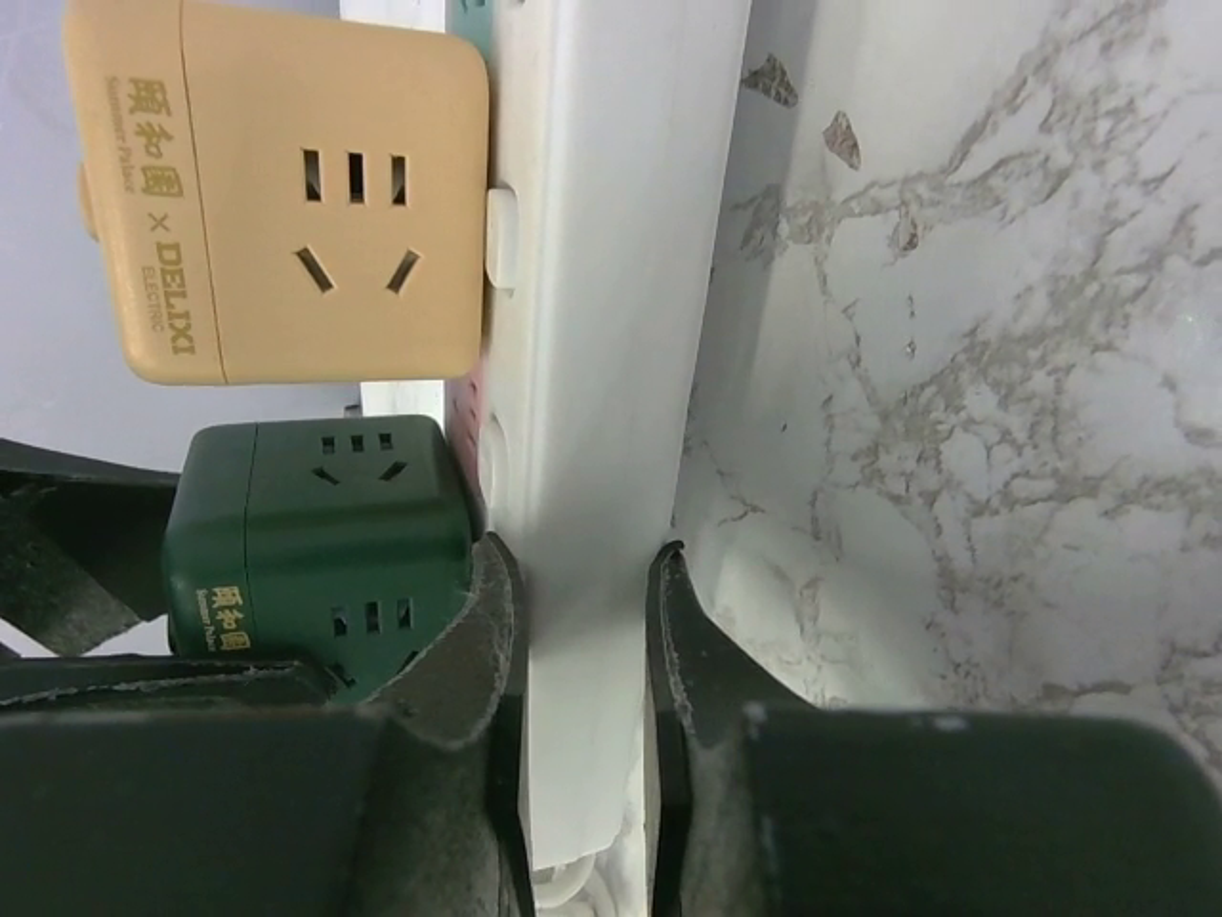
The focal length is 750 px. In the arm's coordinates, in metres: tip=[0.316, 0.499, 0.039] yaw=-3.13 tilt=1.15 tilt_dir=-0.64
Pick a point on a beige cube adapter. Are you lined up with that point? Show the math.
Beige cube adapter: at (287, 176)
Going straight down, the gripper lands at: (710, 538)
Error right in the image ≈ -0.005 m
Error up in the image ≈ 0.072 m
Image right, in the arm's axes = (cos(yaw), sin(yaw)) = (cos(-3.13), sin(-3.13)) = (-1.000, -0.012)
Image up, in the arm's axes = (-sin(yaw), cos(yaw)) = (0.012, -1.000)
Move = error right × image right + error up × image up = -0.005 × (-1.000, -0.012) + 0.072 × (0.012, -1.000) = (0.006, -0.072) m
Goal = tip + move = (0.316, 0.499) + (0.006, -0.072) = (0.322, 0.427) m
Length of the move = √(0.006² + (-0.072)²) = 0.072 m
Lined up (within 0.02 m)? 0.072 ≥ 0.02, so no
